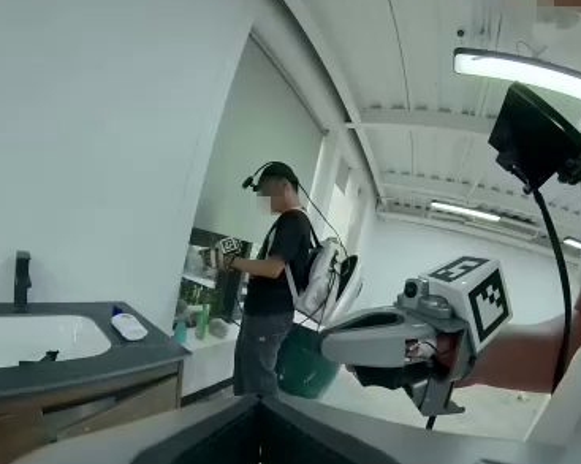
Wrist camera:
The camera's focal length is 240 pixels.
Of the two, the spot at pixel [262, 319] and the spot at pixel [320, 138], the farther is the spot at pixel [320, 138].
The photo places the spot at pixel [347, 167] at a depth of 321 cm.
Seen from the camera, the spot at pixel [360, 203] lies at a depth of 390 cm.
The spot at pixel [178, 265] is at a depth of 106 cm.
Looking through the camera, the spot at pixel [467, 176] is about 310 cm away.
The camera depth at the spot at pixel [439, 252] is 382 cm.
